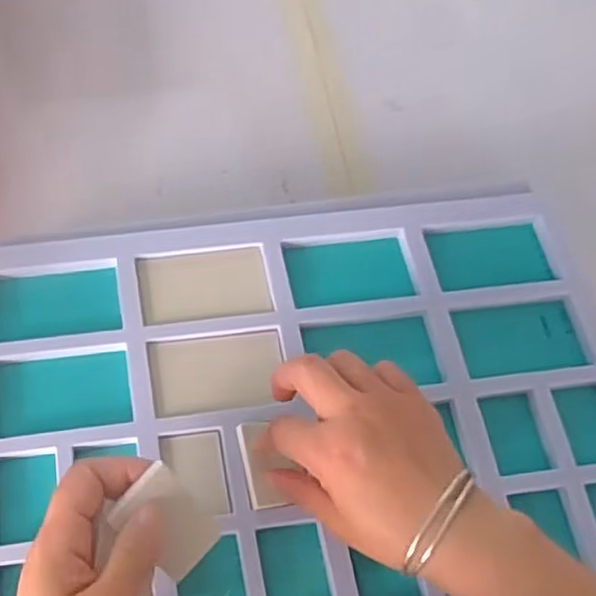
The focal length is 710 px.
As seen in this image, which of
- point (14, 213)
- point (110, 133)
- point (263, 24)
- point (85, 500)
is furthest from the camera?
point (263, 24)

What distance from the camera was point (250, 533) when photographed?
1.359 feet

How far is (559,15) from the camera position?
811 mm

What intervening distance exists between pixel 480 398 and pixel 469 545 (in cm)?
15.5

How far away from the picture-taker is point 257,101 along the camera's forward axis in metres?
0.708

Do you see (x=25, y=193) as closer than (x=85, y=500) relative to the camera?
No

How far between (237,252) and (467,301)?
6.35 inches

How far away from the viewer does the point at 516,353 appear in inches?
19.85

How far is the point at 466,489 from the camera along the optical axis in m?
0.359

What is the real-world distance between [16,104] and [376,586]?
531 millimetres

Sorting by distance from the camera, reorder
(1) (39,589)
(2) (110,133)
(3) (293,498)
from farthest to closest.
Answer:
(2) (110,133), (3) (293,498), (1) (39,589)

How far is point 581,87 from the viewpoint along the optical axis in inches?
31.45

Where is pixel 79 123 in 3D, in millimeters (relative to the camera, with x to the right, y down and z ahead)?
(-208, -164, 665)

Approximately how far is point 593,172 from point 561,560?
1.643ft

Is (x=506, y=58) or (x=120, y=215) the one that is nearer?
(x=120, y=215)

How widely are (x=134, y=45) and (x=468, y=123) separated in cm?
34.6

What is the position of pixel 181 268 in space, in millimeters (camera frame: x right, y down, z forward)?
(-82, -20, 492)

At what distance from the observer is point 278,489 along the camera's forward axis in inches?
16.20

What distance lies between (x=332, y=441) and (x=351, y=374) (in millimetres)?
41

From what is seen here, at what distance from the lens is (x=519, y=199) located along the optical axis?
57.6 cm

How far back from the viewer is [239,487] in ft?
1.400

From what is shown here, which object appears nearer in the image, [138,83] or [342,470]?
[342,470]

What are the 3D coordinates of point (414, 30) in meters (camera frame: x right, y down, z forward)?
(0.117, -0.279, 0.807)
